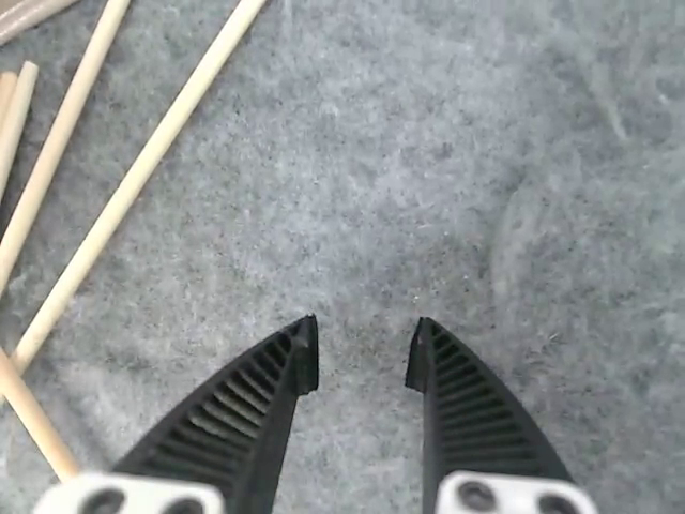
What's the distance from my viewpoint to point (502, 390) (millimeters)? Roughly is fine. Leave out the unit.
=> 100
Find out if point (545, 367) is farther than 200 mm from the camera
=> no
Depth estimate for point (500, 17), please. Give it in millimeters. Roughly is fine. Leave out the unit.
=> 141
